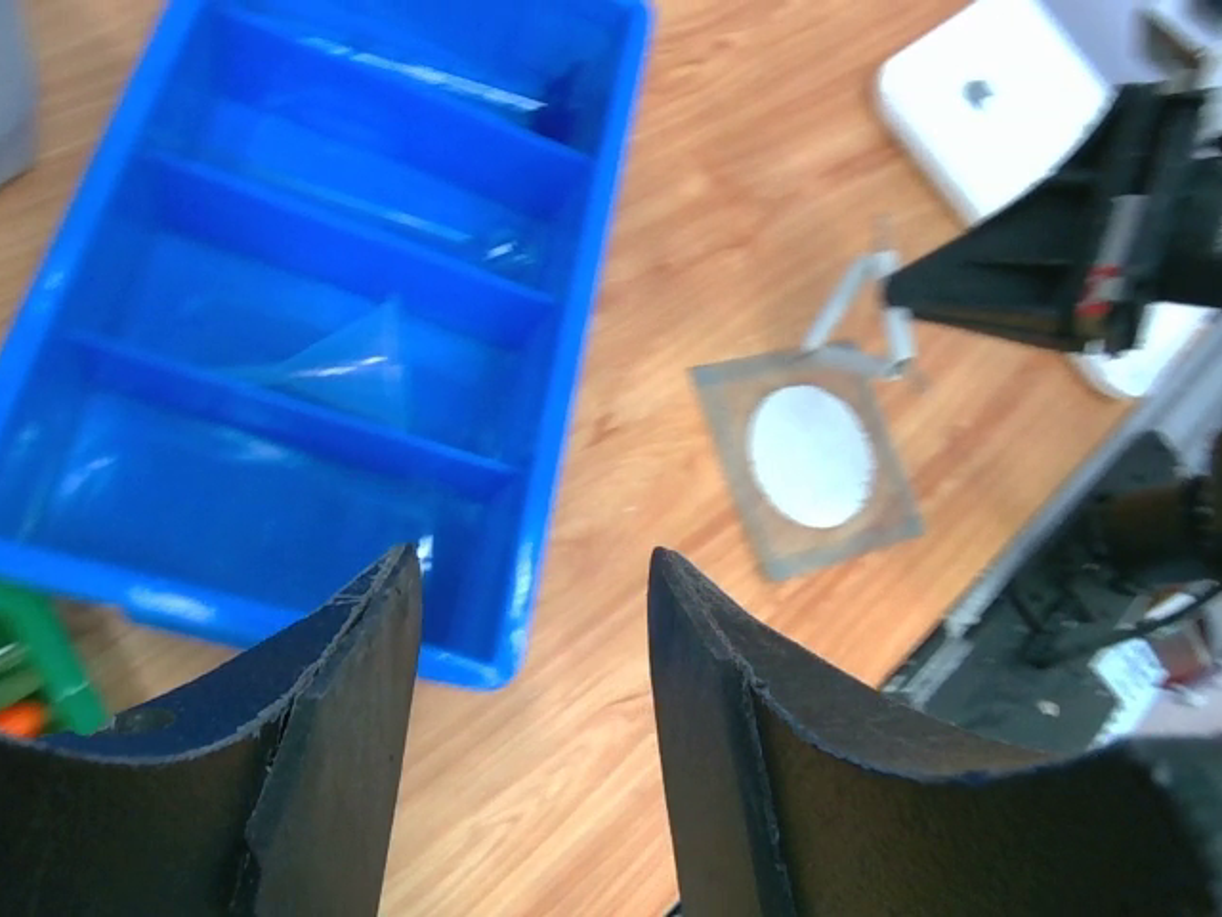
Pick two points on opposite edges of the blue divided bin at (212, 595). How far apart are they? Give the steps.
Physical span ≈ 20.0 cm
Edge pixels: (52, 244), (585, 352)
Apparent span = √((585 − 52)² + (352 − 244)²) = 544 px
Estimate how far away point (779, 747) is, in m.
0.072
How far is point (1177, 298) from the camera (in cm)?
31.8
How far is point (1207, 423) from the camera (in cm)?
61.2
